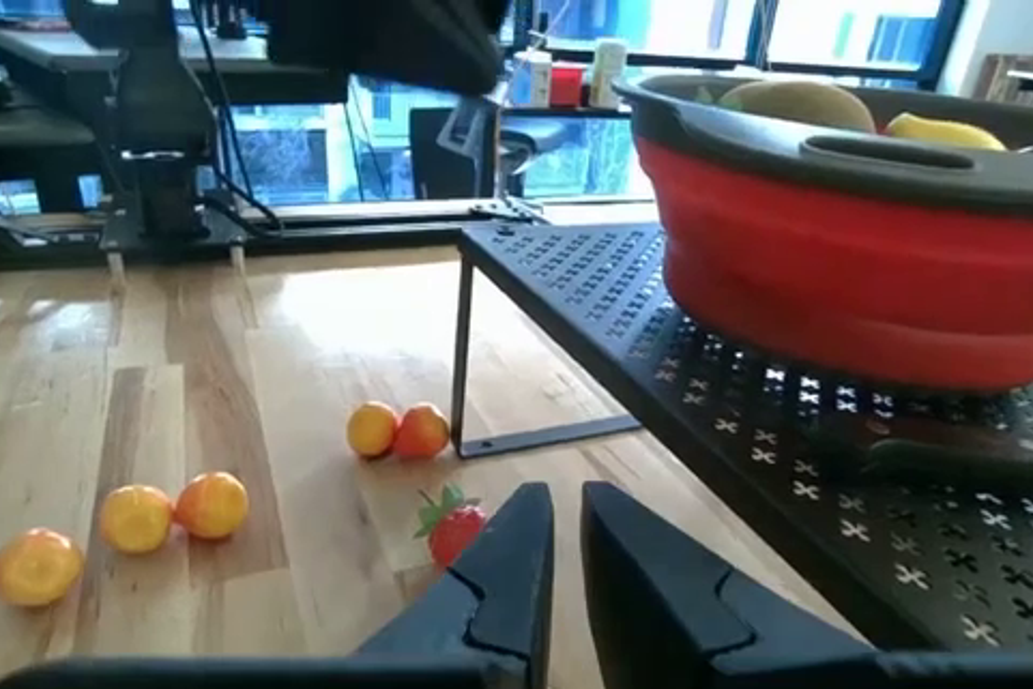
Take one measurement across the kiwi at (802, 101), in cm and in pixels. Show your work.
Actual size ≈ 5.0 cm
Opposite edges: (732, 90), (870, 113)
Apparent size = sqrt((870 - 732)^2 + (113 - 90)^2) = 140 px
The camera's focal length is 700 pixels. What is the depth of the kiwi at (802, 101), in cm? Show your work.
Depth = focal length * actual size / apparent size = 700 * 5.0 / 140 = 25.0 cm
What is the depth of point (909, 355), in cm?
20.2
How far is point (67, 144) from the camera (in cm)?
87.9
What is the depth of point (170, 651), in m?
0.278
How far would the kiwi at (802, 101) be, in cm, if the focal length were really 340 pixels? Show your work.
Depth = focal length * actual size / apparent size = 340 * 5.0 / 140 = 12.1 cm
